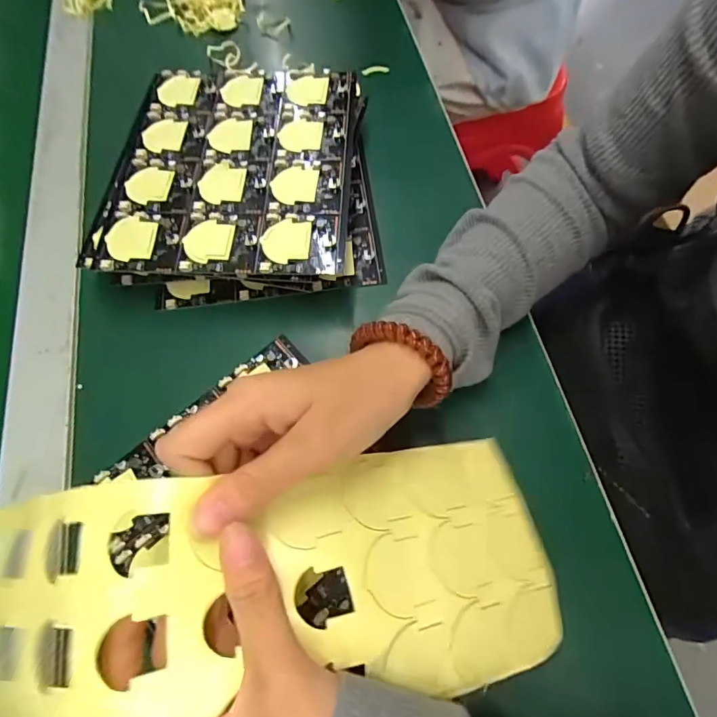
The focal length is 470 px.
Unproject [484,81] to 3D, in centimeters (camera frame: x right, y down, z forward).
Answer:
(18.1, -39.6, 66.7)

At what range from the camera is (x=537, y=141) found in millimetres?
866

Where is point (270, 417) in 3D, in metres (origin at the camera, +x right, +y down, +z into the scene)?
(-0.035, 0.024, 0.187)

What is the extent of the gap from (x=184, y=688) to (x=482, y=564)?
13.5 centimetres

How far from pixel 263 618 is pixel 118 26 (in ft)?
1.863

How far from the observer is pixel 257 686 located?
15.5cm

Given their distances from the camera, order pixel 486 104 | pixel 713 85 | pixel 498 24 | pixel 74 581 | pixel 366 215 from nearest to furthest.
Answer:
pixel 74 581 → pixel 713 85 → pixel 366 215 → pixel 498 24 → pixel 486 104

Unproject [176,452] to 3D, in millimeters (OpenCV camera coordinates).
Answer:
(-69, 36, 177)

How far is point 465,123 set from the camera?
0.775m

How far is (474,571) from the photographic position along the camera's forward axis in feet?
0.715

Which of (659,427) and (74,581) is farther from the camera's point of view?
(659,427)

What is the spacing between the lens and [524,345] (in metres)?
0.335

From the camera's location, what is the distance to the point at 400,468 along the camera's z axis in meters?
0.234

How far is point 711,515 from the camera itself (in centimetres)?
28.9

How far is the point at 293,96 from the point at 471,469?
0.958 ft

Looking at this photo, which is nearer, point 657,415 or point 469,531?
point 469,531

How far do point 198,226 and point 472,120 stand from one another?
2.071 feet

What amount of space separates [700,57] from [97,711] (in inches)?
13.35

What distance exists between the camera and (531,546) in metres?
0.239

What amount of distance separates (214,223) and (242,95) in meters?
0.122

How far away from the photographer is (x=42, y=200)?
1.191ft

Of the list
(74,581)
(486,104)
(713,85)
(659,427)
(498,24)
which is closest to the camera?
(74,581)

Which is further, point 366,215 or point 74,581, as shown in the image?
point 366,215
